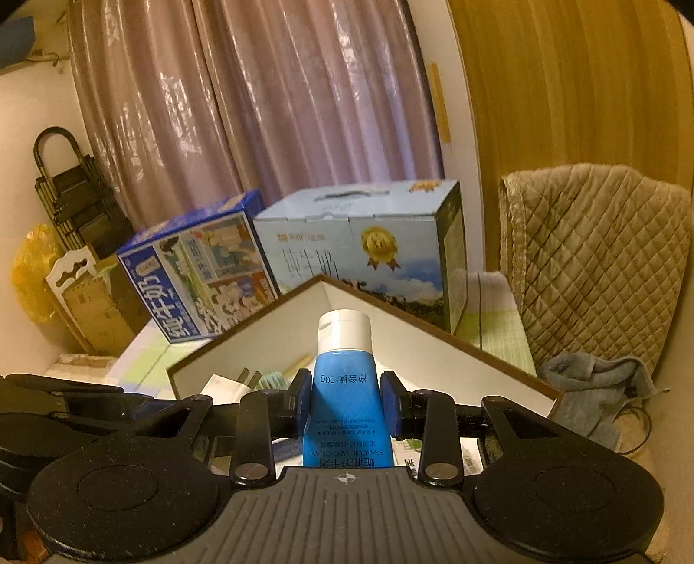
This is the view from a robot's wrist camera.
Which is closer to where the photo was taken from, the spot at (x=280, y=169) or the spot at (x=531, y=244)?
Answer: The spot at (x=531, y=244)
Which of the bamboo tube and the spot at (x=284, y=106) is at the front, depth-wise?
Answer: Not in view
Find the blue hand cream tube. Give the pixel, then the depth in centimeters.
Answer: (x=347, y=390), 12.3 centimetres
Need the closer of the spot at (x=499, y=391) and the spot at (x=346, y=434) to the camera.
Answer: The spot at (x=346, y=434)
